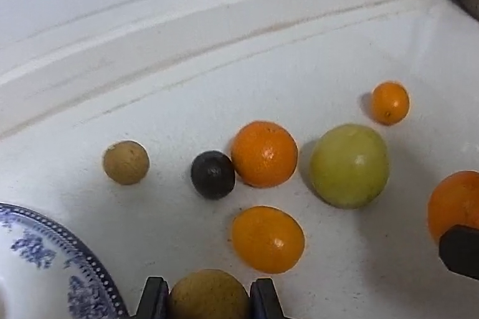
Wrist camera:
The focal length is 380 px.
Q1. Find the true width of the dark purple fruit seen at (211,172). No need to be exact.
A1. about 25 mm

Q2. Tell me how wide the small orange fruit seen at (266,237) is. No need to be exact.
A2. about 38 mm

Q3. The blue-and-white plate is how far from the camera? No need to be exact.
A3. about 178 mm

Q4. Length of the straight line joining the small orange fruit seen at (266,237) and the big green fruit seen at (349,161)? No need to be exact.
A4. about 64 mm

